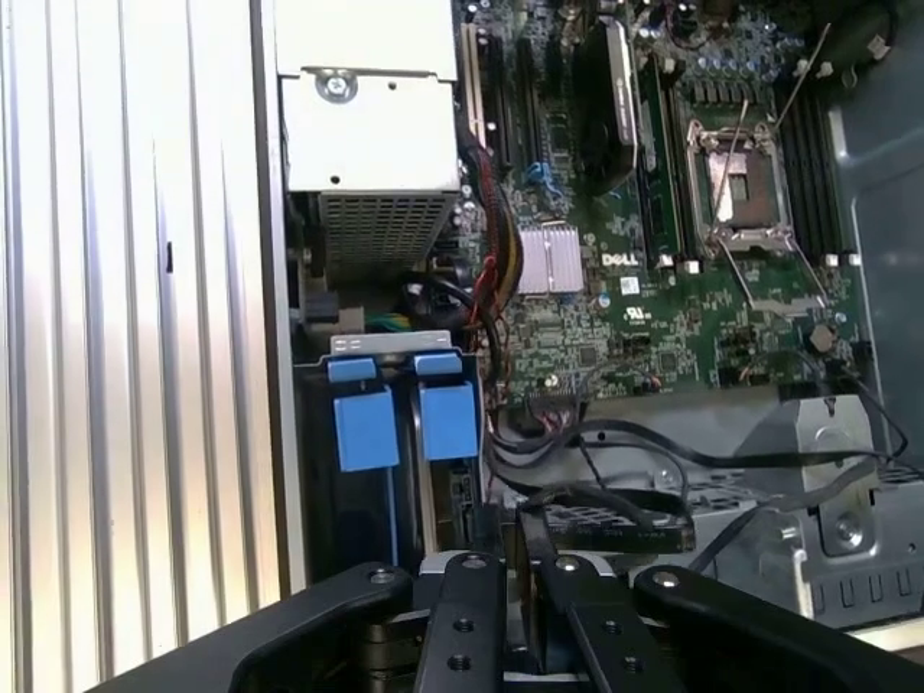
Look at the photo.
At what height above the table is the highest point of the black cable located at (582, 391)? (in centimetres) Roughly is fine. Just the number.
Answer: 4
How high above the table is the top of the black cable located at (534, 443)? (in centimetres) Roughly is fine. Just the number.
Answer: 4
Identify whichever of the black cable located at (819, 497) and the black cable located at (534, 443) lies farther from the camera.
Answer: black cable located at (534, 443)
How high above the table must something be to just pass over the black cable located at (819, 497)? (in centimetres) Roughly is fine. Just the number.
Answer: 15
